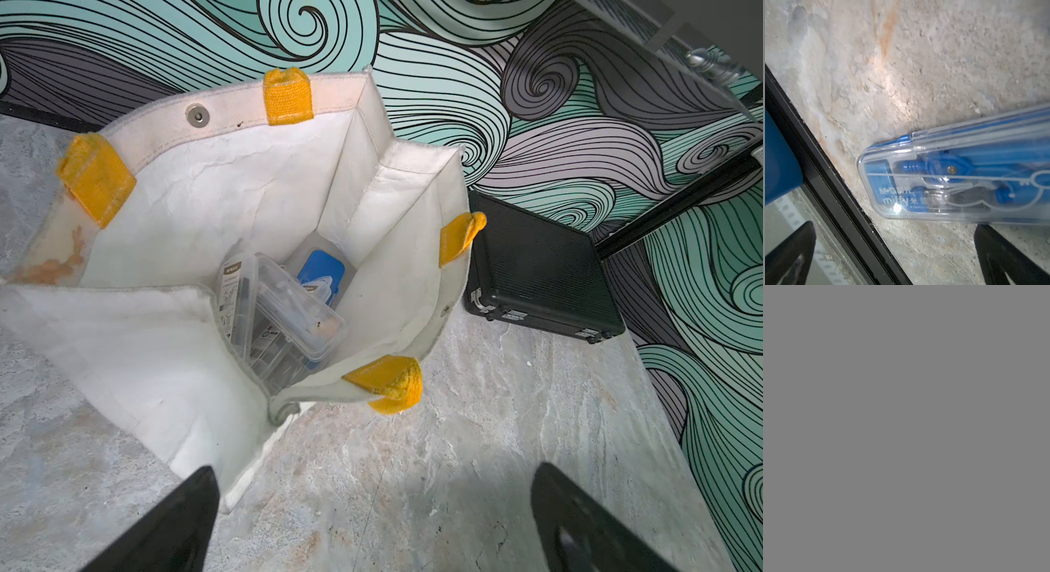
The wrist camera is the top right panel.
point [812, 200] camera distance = 159 mm.
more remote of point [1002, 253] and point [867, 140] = Point [867, 140].
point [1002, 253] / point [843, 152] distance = 115 mm.
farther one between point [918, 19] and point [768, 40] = Point [768, 40].
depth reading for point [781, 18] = 105 mm.
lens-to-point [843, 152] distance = 128 mm.
